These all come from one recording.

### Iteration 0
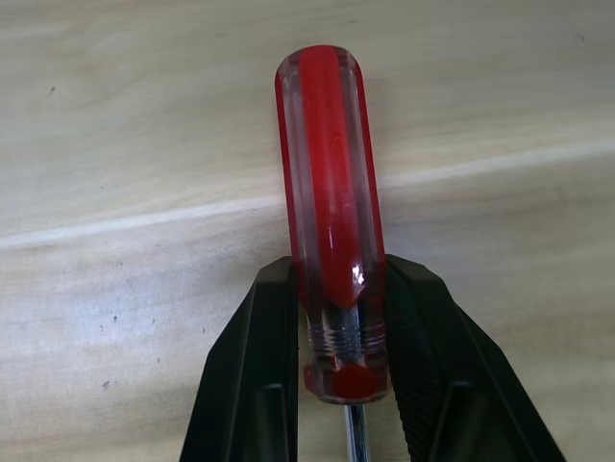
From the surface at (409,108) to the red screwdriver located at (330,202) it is 5 centimetres.
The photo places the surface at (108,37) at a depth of 12 centimetres.
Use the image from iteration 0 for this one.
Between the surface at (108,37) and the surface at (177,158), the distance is 5 centimetres.

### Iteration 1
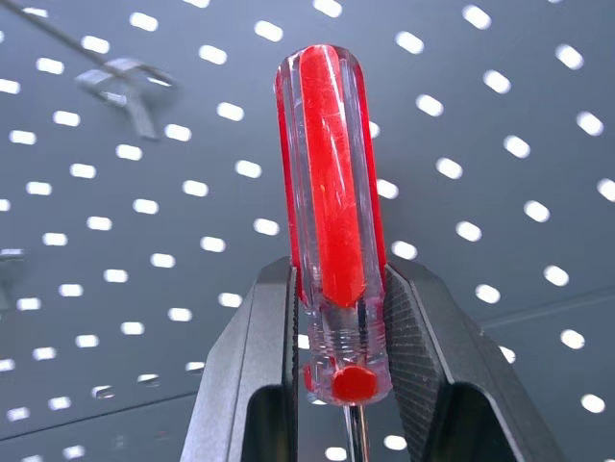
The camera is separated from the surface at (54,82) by 16 centimetres.
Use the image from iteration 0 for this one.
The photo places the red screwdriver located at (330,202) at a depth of 9 centimetres.
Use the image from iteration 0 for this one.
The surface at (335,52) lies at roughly 9 centimetres from the camera.
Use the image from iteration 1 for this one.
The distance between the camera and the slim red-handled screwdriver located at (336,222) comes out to 9 centimetres.
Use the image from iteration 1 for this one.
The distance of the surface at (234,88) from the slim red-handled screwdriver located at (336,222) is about 9 centimetres.
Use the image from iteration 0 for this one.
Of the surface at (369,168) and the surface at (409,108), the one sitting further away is the surface at (409,108).
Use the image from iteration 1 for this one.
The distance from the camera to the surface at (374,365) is 9 centimetres.
